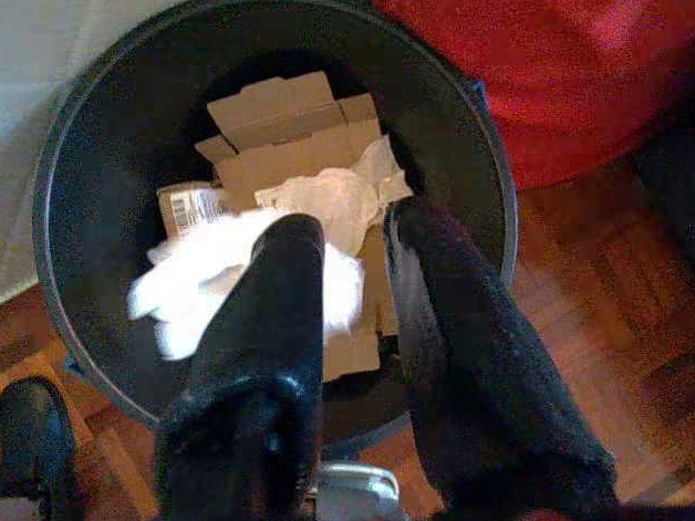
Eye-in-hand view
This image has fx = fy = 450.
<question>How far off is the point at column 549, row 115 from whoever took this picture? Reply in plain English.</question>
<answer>The distance between the lens and the point at column 549, row 115 is 0.337 metres.</answer>
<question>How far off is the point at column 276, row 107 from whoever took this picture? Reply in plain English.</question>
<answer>The distance between the lens and the point at column 276, row 107 is 0.356 metres.</answer>
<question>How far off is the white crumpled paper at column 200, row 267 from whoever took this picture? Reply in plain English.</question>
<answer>The distance between the lens and the white crumpled paper at column 200, row 267 is 0.355 metres.</answer>
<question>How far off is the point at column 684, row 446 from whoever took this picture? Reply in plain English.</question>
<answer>The distance between the lens and the point at column 684, row 446 is 0.594 metres.</answer>
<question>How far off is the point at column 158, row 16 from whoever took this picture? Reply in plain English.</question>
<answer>The distance between the lens and the point at column 158, row 16 is 0.260 metres.</answer>
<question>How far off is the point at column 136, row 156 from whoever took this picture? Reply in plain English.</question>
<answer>The distance between the lens and the point at column 136, row 156 is 0.333 metres.</answer>
